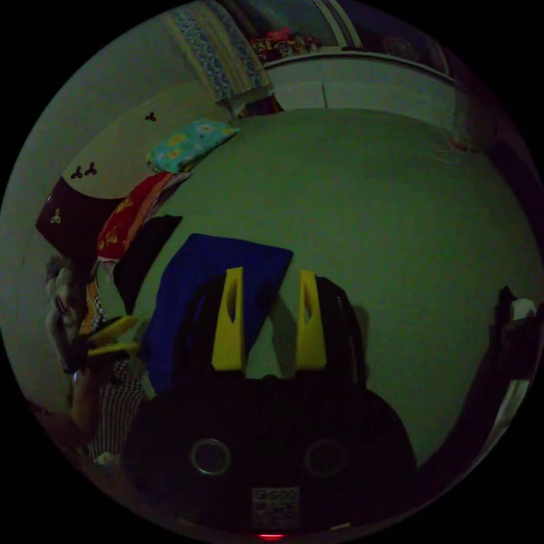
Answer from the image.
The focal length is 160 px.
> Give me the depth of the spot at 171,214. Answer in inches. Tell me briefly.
The camera sees the spot at 171,214 at a depth of 20.2 in.
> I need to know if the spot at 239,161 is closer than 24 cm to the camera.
No
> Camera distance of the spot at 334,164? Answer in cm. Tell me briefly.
Relative to the camera, the spot at 334,164 sits at a depth of 32.8 cm.
